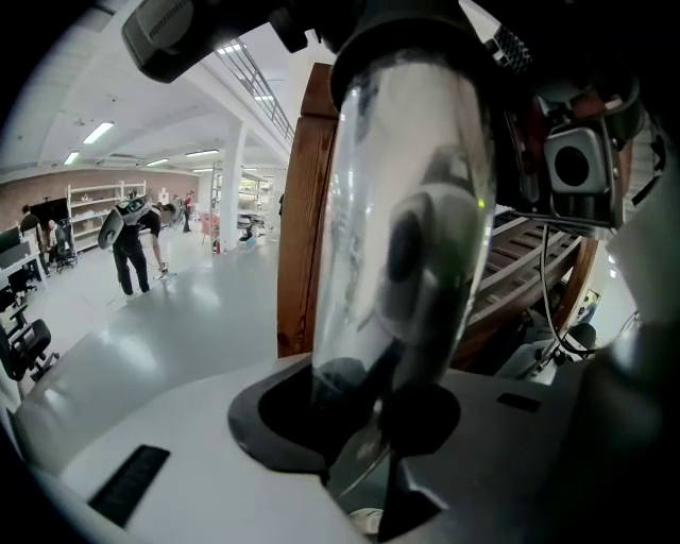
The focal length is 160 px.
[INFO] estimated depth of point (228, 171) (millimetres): 2163
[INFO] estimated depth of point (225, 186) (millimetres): 2246
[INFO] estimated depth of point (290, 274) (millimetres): 361
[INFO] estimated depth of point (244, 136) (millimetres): 2086
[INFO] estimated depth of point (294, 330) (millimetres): 420
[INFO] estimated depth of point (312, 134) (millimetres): 260
